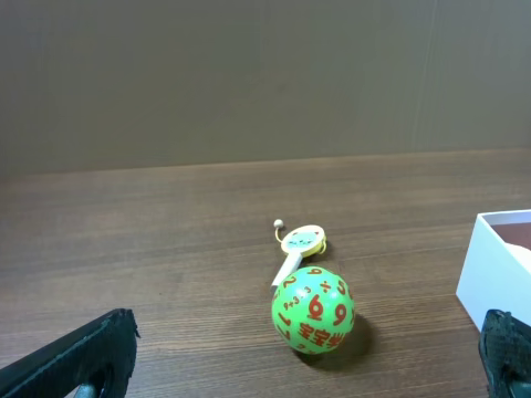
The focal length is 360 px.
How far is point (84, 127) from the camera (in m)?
0.564
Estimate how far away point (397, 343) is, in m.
0.296
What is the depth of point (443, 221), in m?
0.456
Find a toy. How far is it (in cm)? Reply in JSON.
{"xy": [313, 299], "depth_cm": 25.8}
